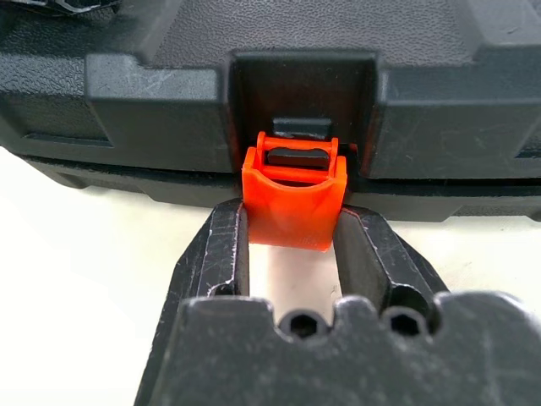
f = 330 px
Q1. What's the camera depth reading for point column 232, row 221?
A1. I'd say 8.1 cm.

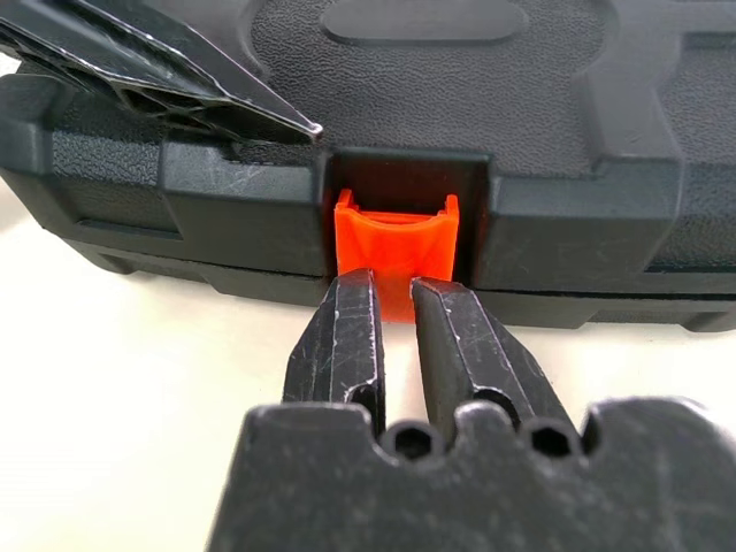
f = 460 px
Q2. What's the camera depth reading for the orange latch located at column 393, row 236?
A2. I'd say 9.9 cm.

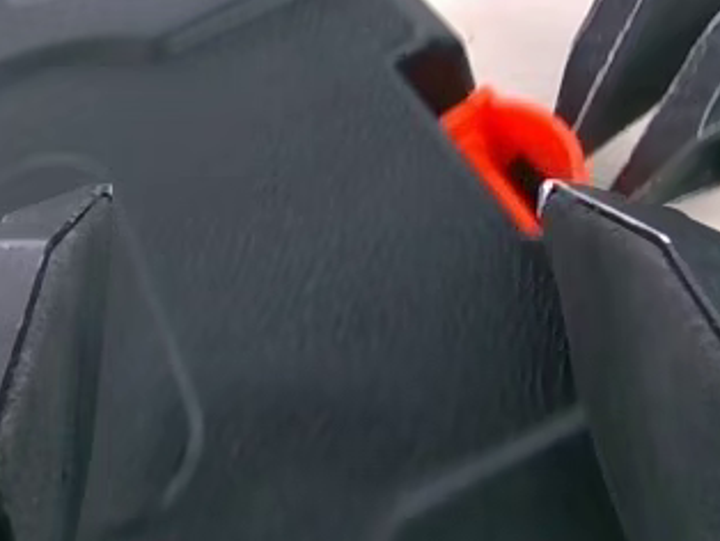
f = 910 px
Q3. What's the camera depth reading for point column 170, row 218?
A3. I'd say 11.6 cm.

